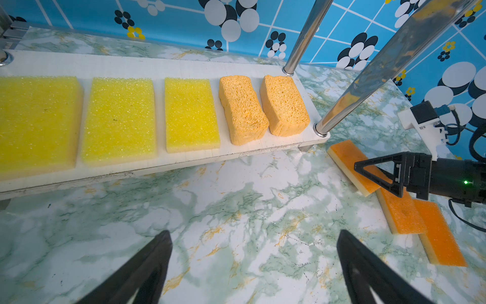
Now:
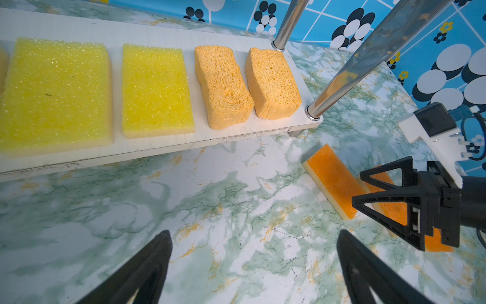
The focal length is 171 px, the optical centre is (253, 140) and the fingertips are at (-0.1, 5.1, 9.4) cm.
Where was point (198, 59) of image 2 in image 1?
[222, 88]
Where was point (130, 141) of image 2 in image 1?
[170, 155]
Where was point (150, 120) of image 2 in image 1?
[187, 138]
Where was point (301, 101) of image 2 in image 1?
[309, 120]
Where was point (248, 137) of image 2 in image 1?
[264, 152]
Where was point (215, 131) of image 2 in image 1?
[236, 146]
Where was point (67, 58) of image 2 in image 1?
[126, 91]
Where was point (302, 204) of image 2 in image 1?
[312, 213]
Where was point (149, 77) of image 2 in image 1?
[185, 104]
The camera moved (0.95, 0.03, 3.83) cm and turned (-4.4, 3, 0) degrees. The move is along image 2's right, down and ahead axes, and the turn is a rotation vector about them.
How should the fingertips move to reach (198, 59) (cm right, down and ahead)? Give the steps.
Match in image 1: (222, 88)
Lens distortion: small
With the camera's turn undone = (222, 88) rotated by (4.4, -3, 0) degrees = (212, 73)
Disparity in x = 212 − 198 = 14 px
Pixels from centre = 212 − 253 = -41 px
Depth = (focal length × move right − pixels from centre × move ahead) ÷ disparity = (171 × 0.95 − (-41) × 3.83) ÷ 14 = (162.45 − (-157.03)) ÷ 14 = 319.48 ÷ 14 = 22.8 cm
Right of the camera ≈ -7.5 cm
Down from the camera ≈ -10.1 cm
Offset = (right, down, depth) − fingertips = (-7.5, -10.1, 22.8) − (-0.1, 5.1, 9.4) = (-7.4, -15.2, 13.4) cm
If I closed now, would that point be between the fingertips? no
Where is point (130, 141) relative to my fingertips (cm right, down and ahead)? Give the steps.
Match in image 1: (170, 155)
Lens distortion: small
With the camera's turn undone = (170, 155) rotated by (4.4, -3, 0) degrees = (159, 142)
Disparity in x = 159 − 130 = 29 px
Pixels from centre = 159 − 253 = -94 px
Depth = (focal length × move right − pixels from centre × move ahead) ÷ disparity = (171 × 0.95 − (-94) × 3.83) ÷ 29 = (162.45 − (-360.02)) ÷ 29 = 522.47 ÷ 29 = 18.0 cm
Right of the camera ≈ -13.1 cm
Down from the camera ≈ 0.1 cm
Offset = (right, down, depth) − fingertips = (-13.1, 0.1, 18.0) − (-0.1, 5.1, 9.4) = (-13.0, -5.0, 8.6) cm
If I closed now, would that point be between the fingertips? no
